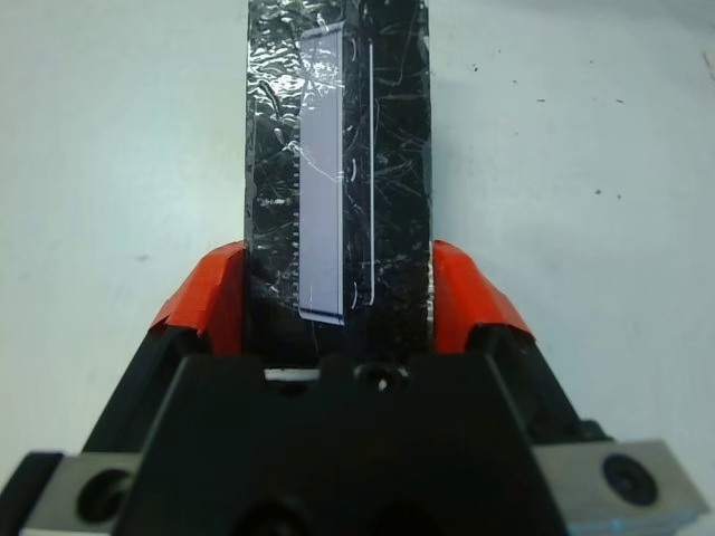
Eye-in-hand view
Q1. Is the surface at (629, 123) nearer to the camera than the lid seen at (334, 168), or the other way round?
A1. The lid seen at (334, 168).

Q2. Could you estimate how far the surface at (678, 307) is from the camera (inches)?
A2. 4.8 in.

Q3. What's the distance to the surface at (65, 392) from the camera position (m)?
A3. 0.112 m.

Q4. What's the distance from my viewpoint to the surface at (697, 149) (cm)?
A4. 14.2 cm.

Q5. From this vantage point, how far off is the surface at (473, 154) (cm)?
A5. 14.0 cm.

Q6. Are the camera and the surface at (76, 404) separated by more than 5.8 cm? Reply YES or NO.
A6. YES.

